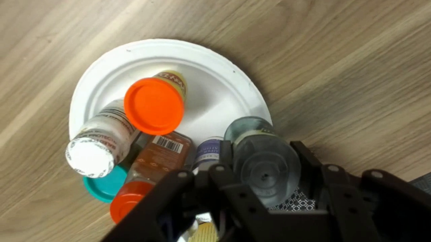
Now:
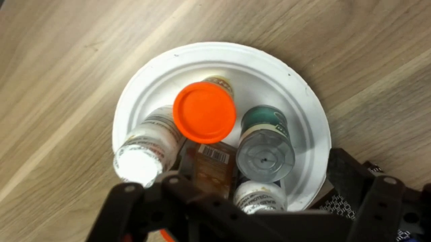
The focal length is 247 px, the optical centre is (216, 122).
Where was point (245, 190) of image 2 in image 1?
hidden
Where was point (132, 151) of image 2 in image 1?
[83, 143]
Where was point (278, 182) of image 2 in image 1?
hidden
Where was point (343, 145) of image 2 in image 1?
[286, 135]
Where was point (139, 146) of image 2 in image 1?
[90, 139]
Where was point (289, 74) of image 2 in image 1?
[233, 71]
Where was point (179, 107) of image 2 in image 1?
[130, 101]
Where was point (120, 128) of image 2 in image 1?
[76, 119]
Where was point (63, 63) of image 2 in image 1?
[14, 54]
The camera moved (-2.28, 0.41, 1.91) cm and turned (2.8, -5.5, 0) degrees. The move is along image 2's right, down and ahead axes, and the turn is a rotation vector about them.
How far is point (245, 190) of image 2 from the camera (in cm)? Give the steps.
Same point in image 1: hidden, so can't triangulate
Depth by eye ~ 20.6 cm
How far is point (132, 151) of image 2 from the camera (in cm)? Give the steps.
Same point in image 1: (83, 143)
Lens distortion: small
With the camera's turn undone = (83, 143) rotated by (-2.8, 5.5, 0) degrees = (112, 154)
Shift in x = 112 - 132 = -20 px
Pixels from centre = 112 - 216 = -104 px
Depth = (focal length * move right - pixels from centre * move ahead) / shift = (247 * (-2.28) - (-104) * 1.91) / (-20) = (-563.16 - (-198.64)) / (-20) = -364.52 / (-20) = 18.2 cm
